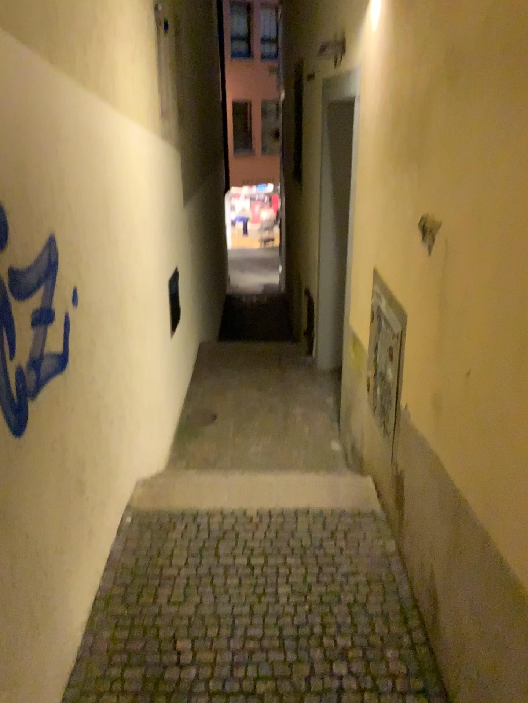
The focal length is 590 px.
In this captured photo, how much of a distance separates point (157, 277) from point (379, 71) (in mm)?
1940

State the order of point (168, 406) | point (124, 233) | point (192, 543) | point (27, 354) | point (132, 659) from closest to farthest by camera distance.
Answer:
point (27, 354), point (132, 659), point (192, 543), point (124, 233), point (168, 406)

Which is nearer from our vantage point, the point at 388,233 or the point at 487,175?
the point at 487,175

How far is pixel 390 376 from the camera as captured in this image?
2.88 meters

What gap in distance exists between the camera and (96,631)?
90.7 inches

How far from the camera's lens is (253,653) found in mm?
2197

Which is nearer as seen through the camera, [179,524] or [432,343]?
[432,343]

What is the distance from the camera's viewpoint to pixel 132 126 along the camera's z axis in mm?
3402

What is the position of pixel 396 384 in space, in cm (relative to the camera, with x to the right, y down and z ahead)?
(63, 19, 279)

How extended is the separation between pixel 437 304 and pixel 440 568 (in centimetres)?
95

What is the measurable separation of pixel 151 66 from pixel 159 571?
311 cm

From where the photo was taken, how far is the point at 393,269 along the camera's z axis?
9.28ft

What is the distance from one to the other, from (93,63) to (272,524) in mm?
2327

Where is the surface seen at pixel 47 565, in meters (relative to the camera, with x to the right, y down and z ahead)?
(-0.70, 0.72, 1.90)

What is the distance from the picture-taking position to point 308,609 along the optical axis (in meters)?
2.38

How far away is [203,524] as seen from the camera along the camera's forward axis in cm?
299

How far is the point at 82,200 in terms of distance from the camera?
2.37 meters

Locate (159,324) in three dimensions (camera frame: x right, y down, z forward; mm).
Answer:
(-741, -142, 4199)

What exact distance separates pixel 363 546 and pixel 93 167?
2104 millimetres

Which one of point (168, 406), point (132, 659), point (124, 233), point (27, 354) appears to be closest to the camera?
point (27, 354)

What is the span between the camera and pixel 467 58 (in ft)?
5.86

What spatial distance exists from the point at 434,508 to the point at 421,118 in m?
1.50

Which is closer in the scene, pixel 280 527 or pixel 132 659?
pixel 132 659
